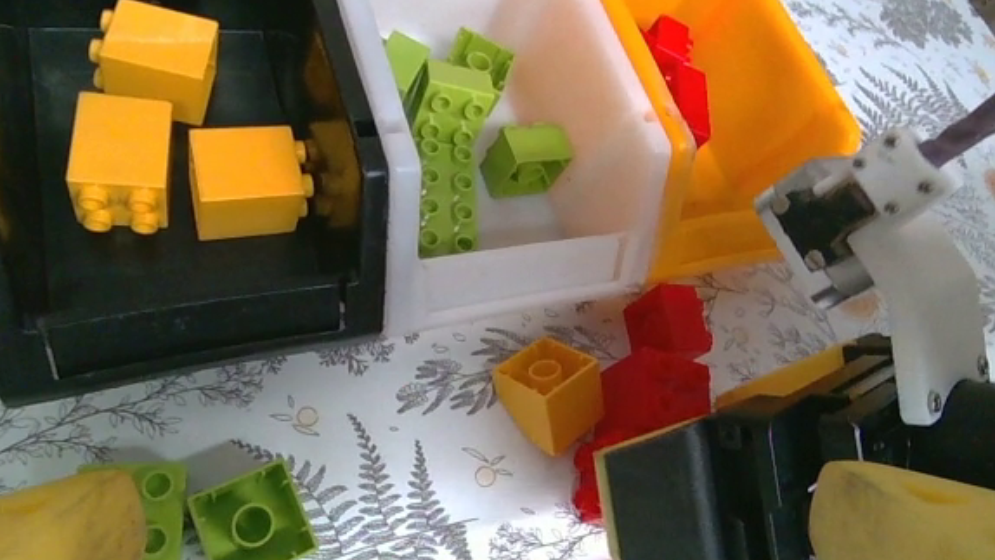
Would the claim 'the light green lego at [524, 162] sits to the left of the orange-yellow lego at [252, 188] from the camera's view' be accurate? -> No.
Does nudging the orange-yellow lego at [252, 188] toward the right edge of the picture mean closing in on the red lego at [663, 319] sideways? -> Yes.
If a hand at the photo's centre reaches for the orange bin at [779, 111], does it go right or left? -> Right.
